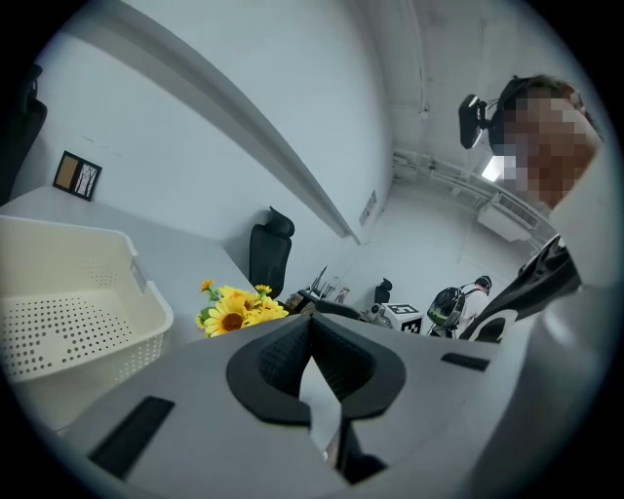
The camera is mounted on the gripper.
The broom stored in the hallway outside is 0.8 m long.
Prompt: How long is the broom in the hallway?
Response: 0.8 m

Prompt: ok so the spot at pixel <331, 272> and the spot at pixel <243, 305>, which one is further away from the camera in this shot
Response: The spot at pixel <331, 272>.

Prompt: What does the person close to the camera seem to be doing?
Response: Possibly operating the gripper while wearing head-mounted gear

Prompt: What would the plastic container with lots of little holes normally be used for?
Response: Storing or carrying things

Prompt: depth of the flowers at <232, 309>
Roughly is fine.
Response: 21cm.

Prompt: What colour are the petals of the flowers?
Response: Yellow

